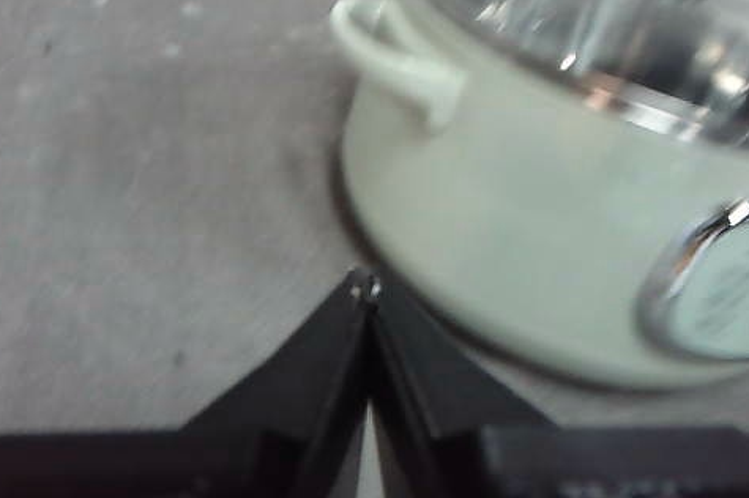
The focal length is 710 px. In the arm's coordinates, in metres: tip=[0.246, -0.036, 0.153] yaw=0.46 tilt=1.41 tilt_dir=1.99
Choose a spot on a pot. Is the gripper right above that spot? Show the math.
Pot: pixel (601, 139)
Spot straight below the gripper: below the image
Gap right in the image ≈ 0.086 m
Gap up in the image ≈ 0.113 m
Image right, in the arm's axes = (cos(yaw), sin(yaw)) = (cos(0.46), sin(0.46)) = (0.896, 0.444)
Image up, in the arm's axes = (-sin(yaw), cos(yaw)) = (-0.444, 0.896)
Move = gap right × image right + gap up × image up = 0.086 × (0.896, 0.444) + 0.113 × (-0.444, 0.896) = (0.027, 0.139) m
New position = tip + move = (0.246, -0.036) + (0.027, 0.139) = (0.273, 0.103) m
Length of the move = √(0.027² + 0.139²) = 0.142 m
Lined up (within 0.02 m)? 0.142 ≥ 0.02, so no
